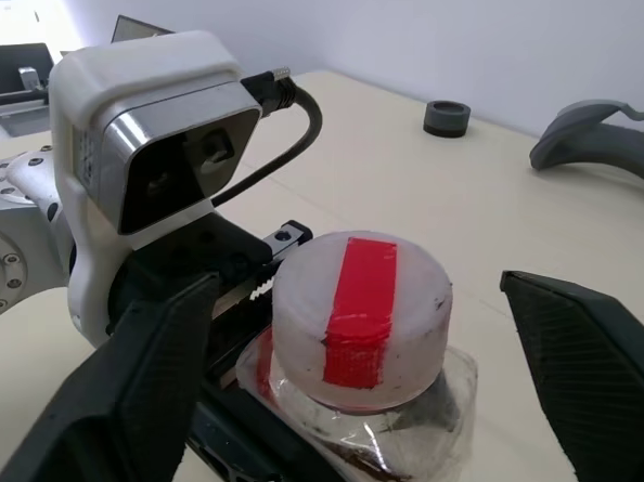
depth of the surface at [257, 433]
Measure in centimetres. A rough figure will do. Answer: 12 cm.
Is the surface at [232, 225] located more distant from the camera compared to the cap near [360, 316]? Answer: Yes.
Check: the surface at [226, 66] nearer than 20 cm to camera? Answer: Yes.
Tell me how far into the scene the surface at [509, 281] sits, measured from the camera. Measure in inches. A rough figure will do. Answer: 4 in.
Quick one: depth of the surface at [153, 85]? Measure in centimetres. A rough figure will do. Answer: 10 cm.
